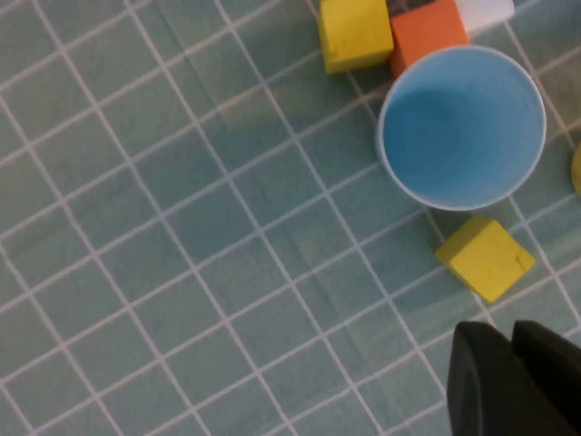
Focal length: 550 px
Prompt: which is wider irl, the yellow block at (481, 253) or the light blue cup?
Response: the light blue cup

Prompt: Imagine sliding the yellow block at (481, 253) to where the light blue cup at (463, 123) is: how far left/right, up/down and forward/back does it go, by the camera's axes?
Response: 5 millimeters to the left; 75 millimeters up; 17 millimeters forward

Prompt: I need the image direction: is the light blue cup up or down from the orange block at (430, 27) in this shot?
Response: down

